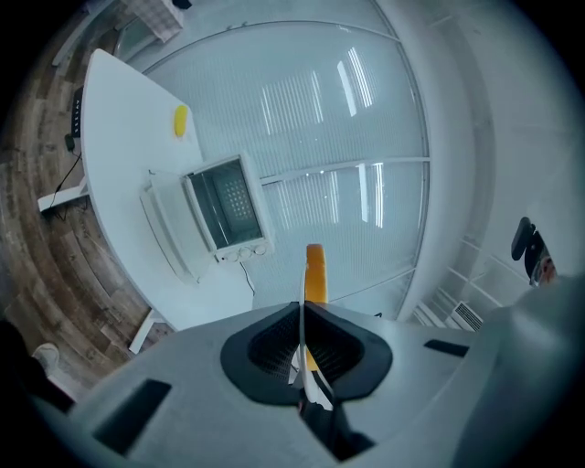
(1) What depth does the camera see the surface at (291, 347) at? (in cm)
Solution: About 8.9 cm.
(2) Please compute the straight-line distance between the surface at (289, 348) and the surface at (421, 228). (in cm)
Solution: About 142.7 cm.
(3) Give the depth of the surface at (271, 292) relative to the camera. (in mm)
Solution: About 1005 mm.
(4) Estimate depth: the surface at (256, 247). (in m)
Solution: About 0.538 m.
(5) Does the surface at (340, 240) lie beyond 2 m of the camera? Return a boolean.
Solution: False
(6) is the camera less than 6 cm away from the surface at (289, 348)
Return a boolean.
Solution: False
